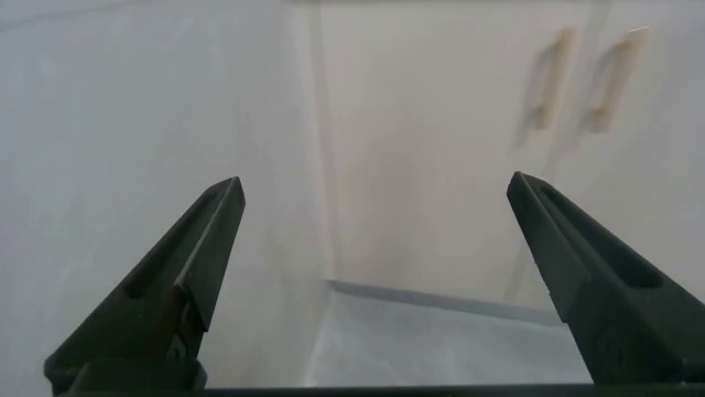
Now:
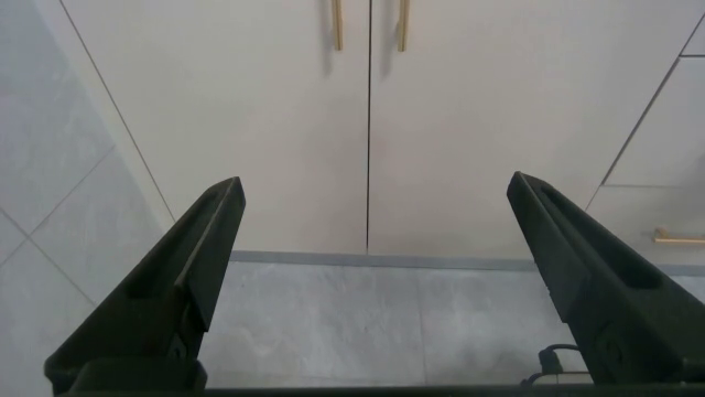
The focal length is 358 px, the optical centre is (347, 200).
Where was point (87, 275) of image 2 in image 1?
[290, 297]
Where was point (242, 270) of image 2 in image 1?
[377, 307]
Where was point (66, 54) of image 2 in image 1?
[306, 119]
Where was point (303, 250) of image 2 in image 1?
[444, 293]
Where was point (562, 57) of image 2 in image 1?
out of view
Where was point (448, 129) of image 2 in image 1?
[615, 195]
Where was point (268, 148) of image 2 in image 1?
[445, 201]
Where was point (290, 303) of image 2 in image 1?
[425, 342]
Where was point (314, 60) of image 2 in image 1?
[510, 133]
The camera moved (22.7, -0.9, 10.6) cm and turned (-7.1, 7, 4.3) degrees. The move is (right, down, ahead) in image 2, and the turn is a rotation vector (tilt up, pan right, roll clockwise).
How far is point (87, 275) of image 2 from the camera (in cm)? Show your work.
Same point in image 1: (290, 297)
Lens distortion: small
With the camera's turn undone = (290, 297) rotated by (7.1, -7, -4.3) degrees = (252, 258)
Parallax in x = 252 - 87 = 165 px
Pixels from centre = 252 - 347 = -95 px
Depth = (focal length × move right - pixels from centre × move ahead) / parallax = (358 × 22.7 - (-95) × 10.6) / 165 = (8126.6 - (-1007)) / 165 = 9133.6 / 165 = 55.4 cm
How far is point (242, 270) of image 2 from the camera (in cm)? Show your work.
Same point in image 1: (377, 307)
Lens distortion: small
With the camera's turn undone = (377, 307) rotated by (7.1, -7, -4.3) degrees = (339, 259)
Parallax in x = 339 - 242 = 97 px
Pixels from centre = 339 - 347 = -8 px
Depth = (focal length × move right - pixels from centre × move ahead) / parallax = (358 × 22.7 - (-8) × 10.6) / 97 = (8126.6 - (-84.8)) / 97 = 8211.4 / 97 = 84.7 cm
